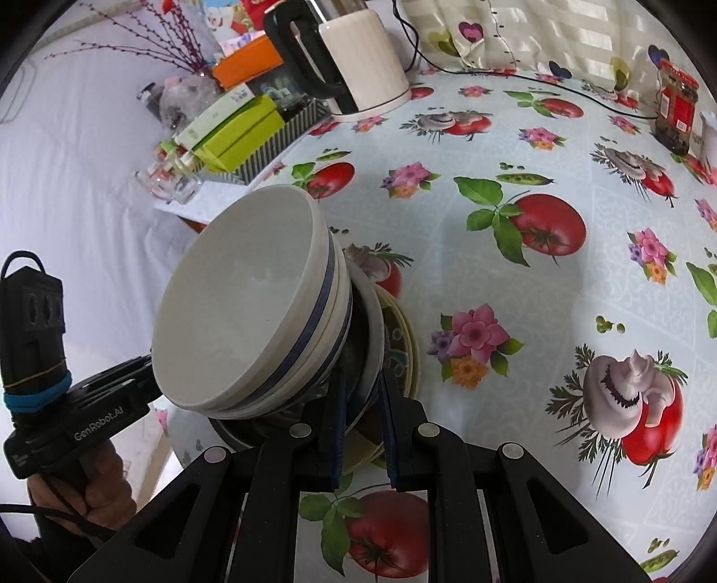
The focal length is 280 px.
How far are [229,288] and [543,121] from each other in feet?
1.250

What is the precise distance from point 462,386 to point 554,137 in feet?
0.952

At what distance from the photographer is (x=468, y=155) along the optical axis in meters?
0.240

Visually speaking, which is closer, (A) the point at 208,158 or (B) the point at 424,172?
(B) the point at 424,172

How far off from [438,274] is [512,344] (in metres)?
0.075

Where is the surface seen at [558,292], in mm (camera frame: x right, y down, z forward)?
(137, -9, 151)

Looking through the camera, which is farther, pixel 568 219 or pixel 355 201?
pixel 355 201

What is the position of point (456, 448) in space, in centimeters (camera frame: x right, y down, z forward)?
(2.8, 4.0, 6.6)

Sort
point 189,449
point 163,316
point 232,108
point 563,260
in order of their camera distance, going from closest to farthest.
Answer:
point 163,316
point 563,260
point 189,449
point 232,108

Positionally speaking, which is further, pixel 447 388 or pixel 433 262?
pixel 433 262

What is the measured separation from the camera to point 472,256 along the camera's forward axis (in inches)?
7.51

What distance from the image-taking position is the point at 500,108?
0.859 feet

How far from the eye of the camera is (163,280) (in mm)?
924

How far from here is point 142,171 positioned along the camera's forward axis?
664 mm

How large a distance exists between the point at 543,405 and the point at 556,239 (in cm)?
12.3

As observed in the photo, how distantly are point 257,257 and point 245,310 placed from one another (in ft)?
0.107

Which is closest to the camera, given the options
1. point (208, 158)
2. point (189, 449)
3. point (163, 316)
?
point (163, 316)

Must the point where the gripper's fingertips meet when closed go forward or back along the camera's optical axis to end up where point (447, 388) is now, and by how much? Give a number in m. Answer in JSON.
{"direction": "forward", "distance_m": 0.029}

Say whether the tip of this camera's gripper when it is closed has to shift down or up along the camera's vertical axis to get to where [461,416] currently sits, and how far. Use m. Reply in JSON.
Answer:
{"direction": "down", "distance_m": 0.030}

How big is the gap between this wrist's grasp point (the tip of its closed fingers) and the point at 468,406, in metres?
0.072

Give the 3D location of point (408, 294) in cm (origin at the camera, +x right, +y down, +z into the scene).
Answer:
(3.7, -0.8, 19.9)

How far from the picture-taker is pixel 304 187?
12.71 inches

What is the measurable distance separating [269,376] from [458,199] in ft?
0.688

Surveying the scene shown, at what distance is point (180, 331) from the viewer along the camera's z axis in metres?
0.138

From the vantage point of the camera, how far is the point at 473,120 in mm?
266

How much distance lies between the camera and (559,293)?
151 mm

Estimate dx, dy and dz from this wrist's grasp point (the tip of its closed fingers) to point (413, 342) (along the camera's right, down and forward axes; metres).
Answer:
(0.032, -0.014, 0.032)
